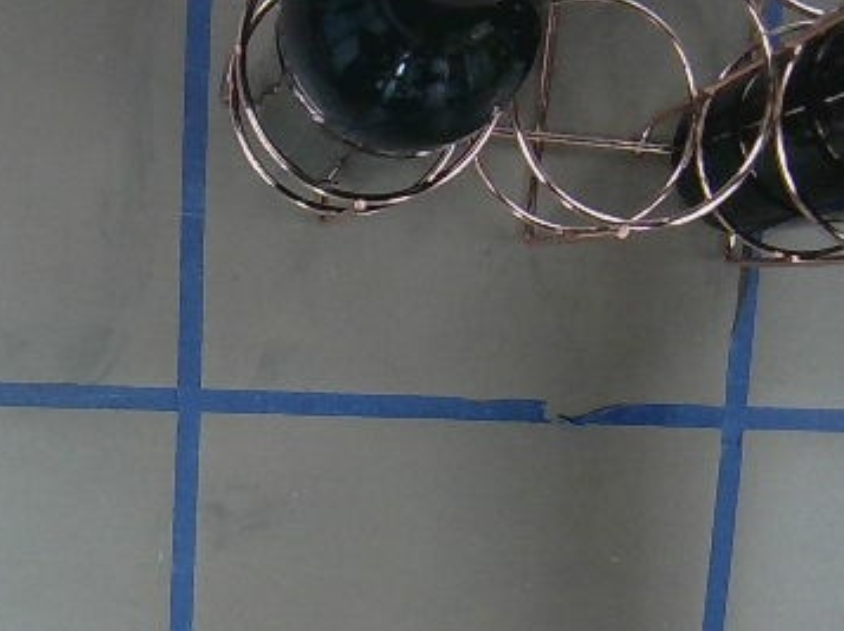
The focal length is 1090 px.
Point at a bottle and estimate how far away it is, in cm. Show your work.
Pixel: (407, 31)
Endpoints: (280, 20), (542, 20)
Apparent span = 542 - 280 = 262 px
Physical span ≈ 6.9 cm
Depth = focal length · physical span / apparent span = 1090 · 6.9 / 262 = 28.7 cm
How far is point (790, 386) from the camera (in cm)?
47.7
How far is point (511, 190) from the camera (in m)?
0.46
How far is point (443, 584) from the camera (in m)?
0.48
